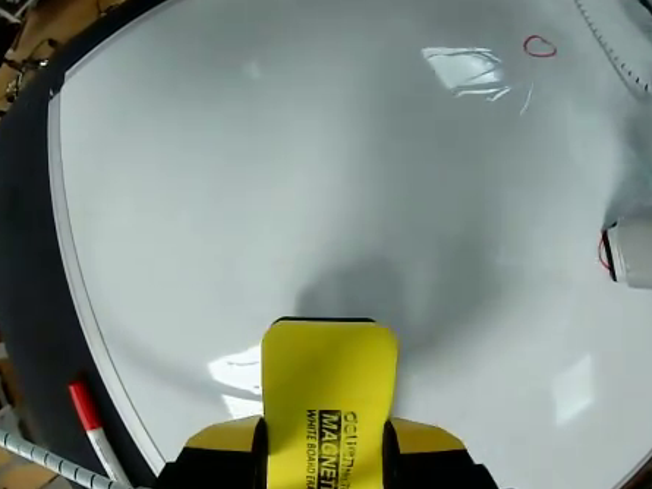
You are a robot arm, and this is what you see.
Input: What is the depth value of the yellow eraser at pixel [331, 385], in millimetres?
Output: 92
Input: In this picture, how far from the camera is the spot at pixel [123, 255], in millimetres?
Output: 159
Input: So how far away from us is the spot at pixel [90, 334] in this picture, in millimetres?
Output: 157
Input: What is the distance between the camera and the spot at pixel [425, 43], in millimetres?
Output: 162
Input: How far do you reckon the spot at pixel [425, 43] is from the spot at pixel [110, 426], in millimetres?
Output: 343
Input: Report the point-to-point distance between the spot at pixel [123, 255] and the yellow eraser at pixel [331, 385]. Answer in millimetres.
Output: 148
